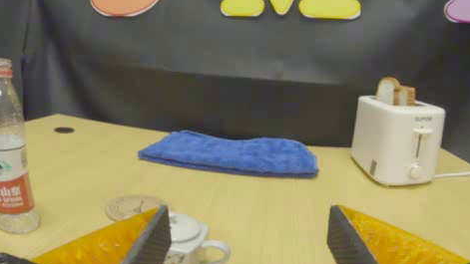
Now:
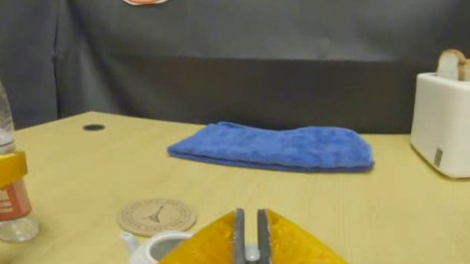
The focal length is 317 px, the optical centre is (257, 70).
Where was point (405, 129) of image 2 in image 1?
[347, 143]
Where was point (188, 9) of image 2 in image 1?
[157, 24]
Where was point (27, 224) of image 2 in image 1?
[28, 218]
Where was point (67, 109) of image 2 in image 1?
[33, 110]
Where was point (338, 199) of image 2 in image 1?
[287, 199]
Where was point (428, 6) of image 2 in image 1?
[374, 37]
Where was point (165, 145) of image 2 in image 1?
[135, 149]
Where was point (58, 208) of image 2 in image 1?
[50, 203]
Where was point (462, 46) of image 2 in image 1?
[399, 74]
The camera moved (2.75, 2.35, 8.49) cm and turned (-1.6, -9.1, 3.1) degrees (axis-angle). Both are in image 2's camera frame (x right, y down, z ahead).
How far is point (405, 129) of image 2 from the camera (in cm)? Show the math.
In image 1: (347, 143)
Lens distortion: too large to triangulate
Depth by eye ≈ 64.0 cm
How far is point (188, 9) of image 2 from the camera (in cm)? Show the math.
In image 1: (157, 24)
Lens distortion: too large to triangulate
Depth by eye ≈ 80.9 cm
